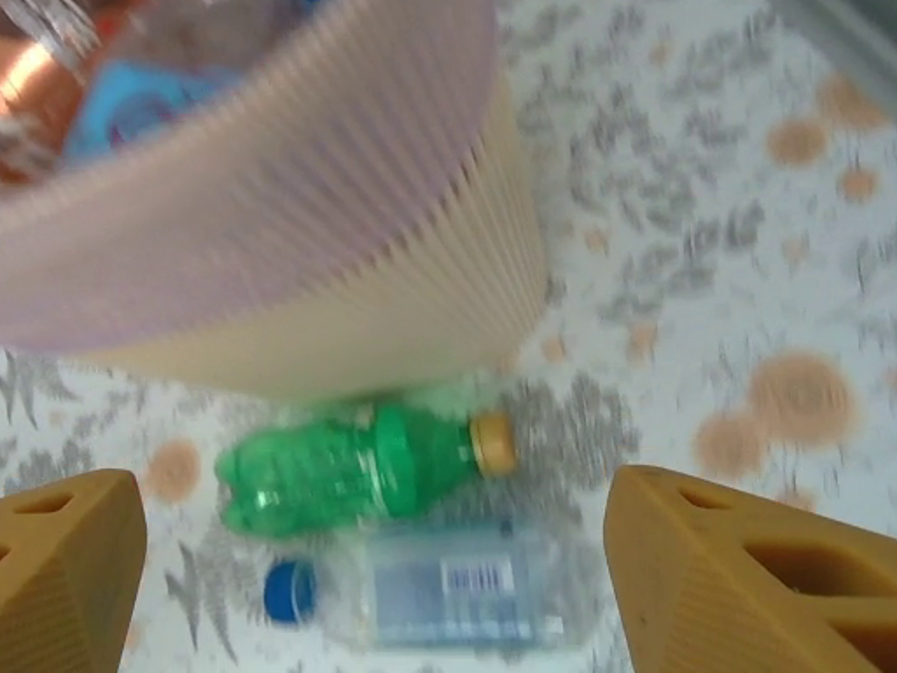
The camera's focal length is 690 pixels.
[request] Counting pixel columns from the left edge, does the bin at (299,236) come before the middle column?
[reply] Yes
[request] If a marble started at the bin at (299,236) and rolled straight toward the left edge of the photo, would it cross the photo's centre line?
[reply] No
